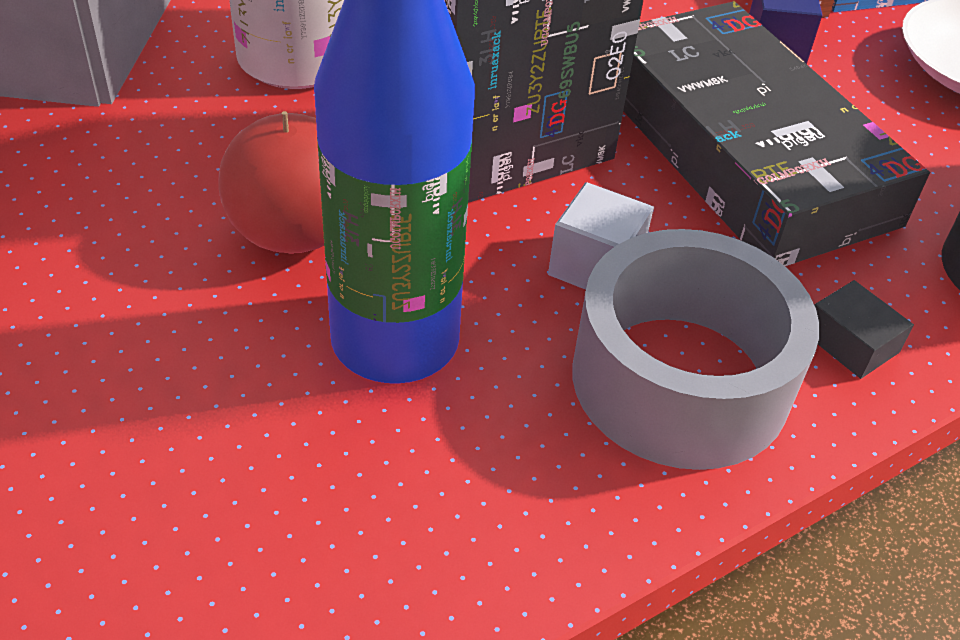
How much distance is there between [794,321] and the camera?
46.0 centimetres

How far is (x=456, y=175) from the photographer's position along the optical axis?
416 millimetres

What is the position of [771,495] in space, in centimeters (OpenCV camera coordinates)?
(12.2, 7.4, 45.6)

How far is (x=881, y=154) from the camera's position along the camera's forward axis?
1.833ft

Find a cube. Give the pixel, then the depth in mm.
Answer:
(790, 22), 661 mm

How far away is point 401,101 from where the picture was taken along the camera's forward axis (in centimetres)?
38.1

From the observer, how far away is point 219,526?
43.1 cm

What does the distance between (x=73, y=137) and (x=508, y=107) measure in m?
0.24

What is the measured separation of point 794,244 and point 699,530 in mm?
172

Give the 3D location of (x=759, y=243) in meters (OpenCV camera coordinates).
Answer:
(0.141, -0.039, 0.550)

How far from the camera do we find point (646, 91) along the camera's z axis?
607 mm

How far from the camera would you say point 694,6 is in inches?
28.45

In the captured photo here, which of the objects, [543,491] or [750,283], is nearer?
[543,491]

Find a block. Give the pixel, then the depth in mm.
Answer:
(594,231), 509 mm

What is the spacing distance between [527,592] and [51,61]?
0.39m

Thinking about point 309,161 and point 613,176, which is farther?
point 613,176

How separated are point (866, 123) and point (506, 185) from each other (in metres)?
0.19

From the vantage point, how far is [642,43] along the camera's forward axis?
2.026ft

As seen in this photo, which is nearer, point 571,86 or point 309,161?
point 309,161
